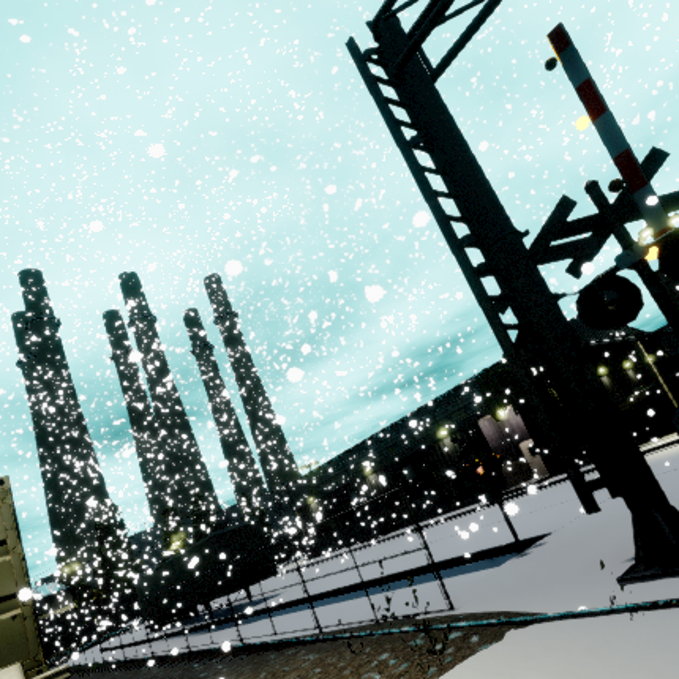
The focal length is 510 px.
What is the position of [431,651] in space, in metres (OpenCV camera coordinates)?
(1.03, 3.49, 5.33)

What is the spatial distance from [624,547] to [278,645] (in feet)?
21.7

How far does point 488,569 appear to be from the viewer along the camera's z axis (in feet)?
41.3

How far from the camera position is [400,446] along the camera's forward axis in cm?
4055

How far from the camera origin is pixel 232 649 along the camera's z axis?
432 inches

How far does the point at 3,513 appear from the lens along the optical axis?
6.47m

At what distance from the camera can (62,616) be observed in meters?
50.6

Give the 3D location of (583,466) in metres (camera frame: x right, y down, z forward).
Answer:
(14.34, 7.70, 30.01)

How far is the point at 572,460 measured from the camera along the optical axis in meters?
6.43

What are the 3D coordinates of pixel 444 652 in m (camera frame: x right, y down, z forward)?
(1.24, 3.74, 5.69)

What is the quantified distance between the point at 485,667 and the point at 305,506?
47.5 meters

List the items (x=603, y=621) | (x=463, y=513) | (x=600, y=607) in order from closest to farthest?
1. (x=603, y=621)
2. (x=600, y=607)
3. (x=463, y=513)

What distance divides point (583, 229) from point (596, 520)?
6.44 metres

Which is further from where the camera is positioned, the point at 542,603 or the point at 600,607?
the point at 542,603

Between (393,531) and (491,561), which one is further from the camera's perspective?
(393,531)

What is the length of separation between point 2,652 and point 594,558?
8.39 m

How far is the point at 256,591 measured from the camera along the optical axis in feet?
121

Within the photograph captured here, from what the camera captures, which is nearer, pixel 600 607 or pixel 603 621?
pixel 603 621

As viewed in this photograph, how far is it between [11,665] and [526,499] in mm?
25118

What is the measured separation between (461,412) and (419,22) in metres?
30.2

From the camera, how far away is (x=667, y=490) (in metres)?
11.4

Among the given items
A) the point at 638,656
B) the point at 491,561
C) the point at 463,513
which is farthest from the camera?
the point at 463,513

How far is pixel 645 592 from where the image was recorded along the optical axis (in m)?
5.39
